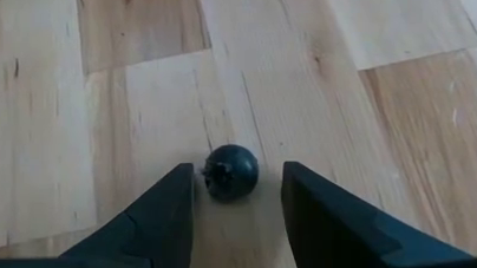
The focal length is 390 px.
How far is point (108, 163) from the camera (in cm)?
11.8
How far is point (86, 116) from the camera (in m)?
0.12
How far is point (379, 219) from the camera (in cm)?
7.1
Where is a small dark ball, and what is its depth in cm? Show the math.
Pixel: (232, 170)
Edge pixels: (221, 146), (241, 197)
Size in pixels = √((241 − 221)² + (197 − 146)²) = 55 px
Real size ≈ 1.5 cm
Depth = focal length × real size / size in pixels = 390 × 1.5 / 55 = 10.6 cm
